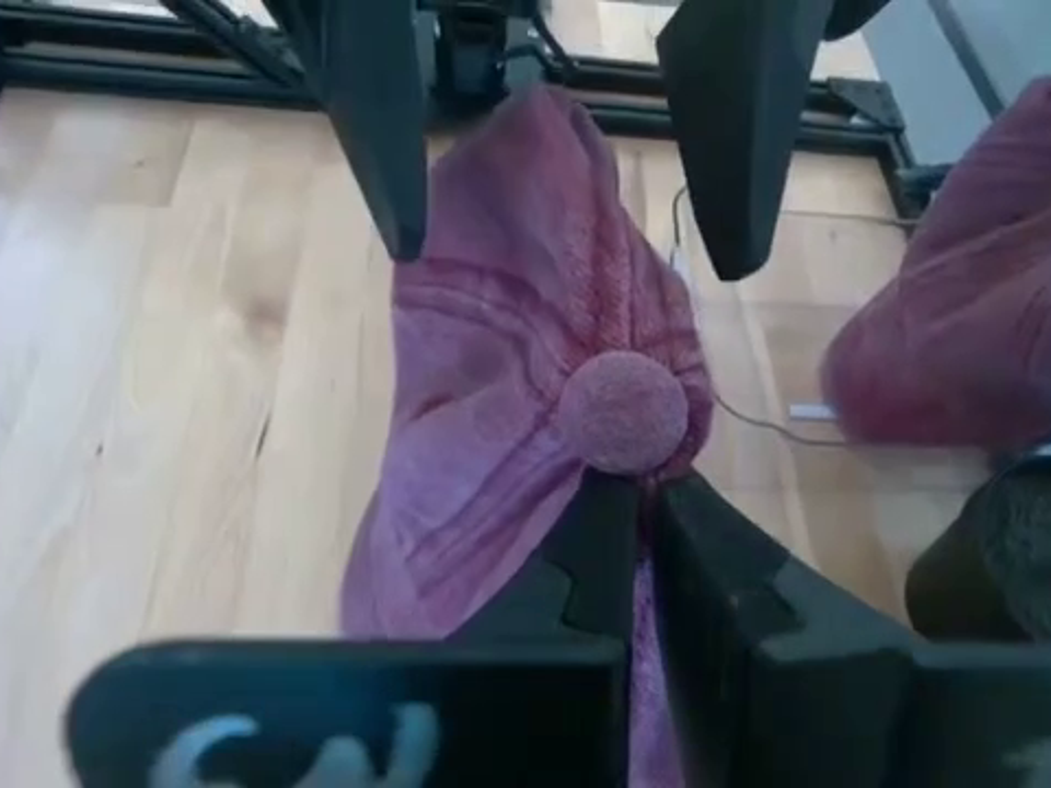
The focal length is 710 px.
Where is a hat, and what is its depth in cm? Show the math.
Location: (1036, 331)
Edge pixels: (1006, 113), (1043, 439)
Apparent span = √((1043 − 1006)² + (439 − 113)²) = 328 px
Real span ≈ 17.9 cm
Distance from the camera = focal length × real span / apparent span = 710 × 17.9 / 328 = 38.7 cm
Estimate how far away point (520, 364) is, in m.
0.126
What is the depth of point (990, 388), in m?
0.397
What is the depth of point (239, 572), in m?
0.380
